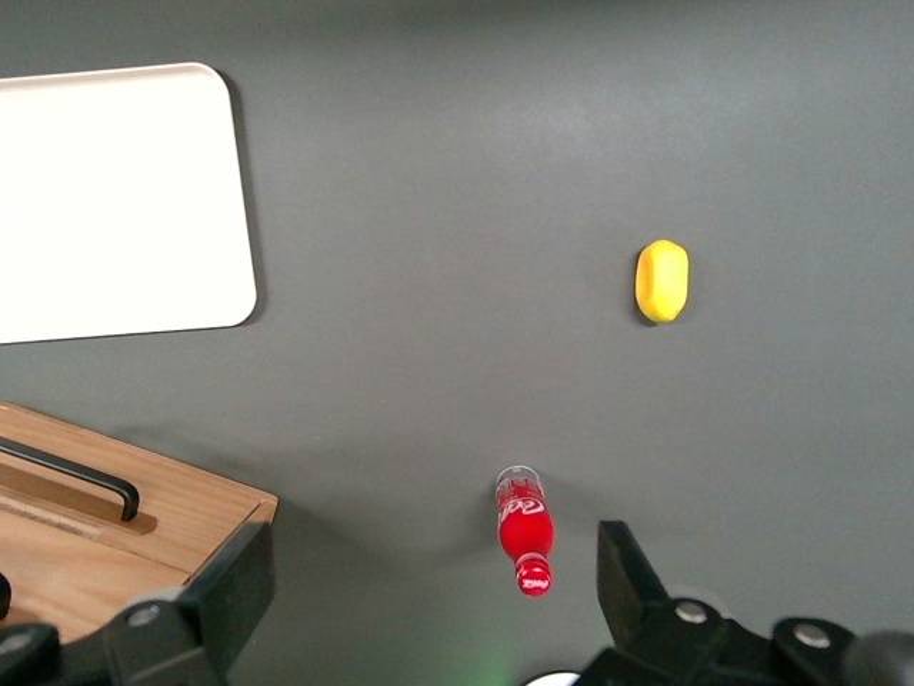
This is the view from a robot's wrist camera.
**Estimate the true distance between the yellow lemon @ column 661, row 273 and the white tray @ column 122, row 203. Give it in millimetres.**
559

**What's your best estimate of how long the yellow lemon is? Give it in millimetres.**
83

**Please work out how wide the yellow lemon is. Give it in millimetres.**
51

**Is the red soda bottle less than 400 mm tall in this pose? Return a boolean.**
True

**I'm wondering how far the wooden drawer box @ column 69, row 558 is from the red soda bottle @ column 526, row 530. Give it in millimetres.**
375

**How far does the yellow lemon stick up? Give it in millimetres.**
33

